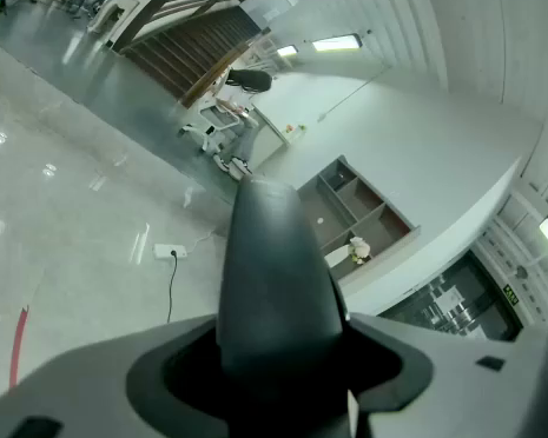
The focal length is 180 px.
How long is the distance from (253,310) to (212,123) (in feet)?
6.370

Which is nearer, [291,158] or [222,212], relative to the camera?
[222,212]

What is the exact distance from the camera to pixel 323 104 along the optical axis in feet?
7.342

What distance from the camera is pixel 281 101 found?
123.49 inches

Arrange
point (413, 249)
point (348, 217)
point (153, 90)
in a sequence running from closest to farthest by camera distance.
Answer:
point (413, 249) → point (348, 217) → point (153, 90)

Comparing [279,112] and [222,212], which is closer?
[222,212]

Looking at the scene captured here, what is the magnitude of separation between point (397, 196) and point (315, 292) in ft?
4.339

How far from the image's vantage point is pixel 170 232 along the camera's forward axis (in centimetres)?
120.4

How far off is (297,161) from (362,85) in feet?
4.791

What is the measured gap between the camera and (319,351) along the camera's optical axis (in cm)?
7.7

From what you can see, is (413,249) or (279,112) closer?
(413,249)

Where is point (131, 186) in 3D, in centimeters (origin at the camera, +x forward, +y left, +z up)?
(112.4, 105.4, 24.7)

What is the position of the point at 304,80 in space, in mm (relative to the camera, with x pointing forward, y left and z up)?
(3042, -576, 2791)

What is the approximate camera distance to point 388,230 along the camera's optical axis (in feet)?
3.371

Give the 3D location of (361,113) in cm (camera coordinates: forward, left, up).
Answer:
(169.5, -95.4, 119.1)

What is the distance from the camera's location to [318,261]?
0.103m

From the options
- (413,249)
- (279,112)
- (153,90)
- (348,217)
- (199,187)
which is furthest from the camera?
(279,112)

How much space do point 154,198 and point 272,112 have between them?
9.026 ft

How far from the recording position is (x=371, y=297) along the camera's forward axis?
109.4 centimetres

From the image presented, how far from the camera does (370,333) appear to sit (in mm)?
70

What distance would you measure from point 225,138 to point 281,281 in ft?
6.862

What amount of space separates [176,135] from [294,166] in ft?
4.209

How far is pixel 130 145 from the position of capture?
102.4 centimetres
